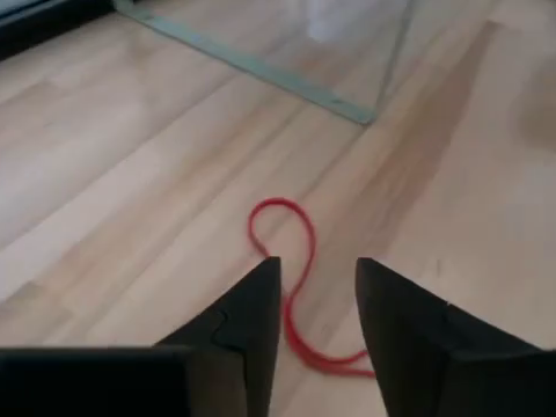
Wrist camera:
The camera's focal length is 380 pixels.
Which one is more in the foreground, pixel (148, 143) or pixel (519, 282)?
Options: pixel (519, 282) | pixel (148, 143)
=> pixel (519, 282)
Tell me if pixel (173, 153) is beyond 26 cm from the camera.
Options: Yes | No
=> No
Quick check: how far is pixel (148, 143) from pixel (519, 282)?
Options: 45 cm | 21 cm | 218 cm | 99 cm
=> 21 cm
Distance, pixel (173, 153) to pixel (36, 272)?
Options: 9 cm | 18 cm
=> 9 cm
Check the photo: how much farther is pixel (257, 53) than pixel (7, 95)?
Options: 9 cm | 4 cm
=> 4 cm
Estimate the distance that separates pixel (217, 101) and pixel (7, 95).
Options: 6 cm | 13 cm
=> 13 cm
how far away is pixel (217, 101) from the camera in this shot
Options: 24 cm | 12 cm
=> 24 cm
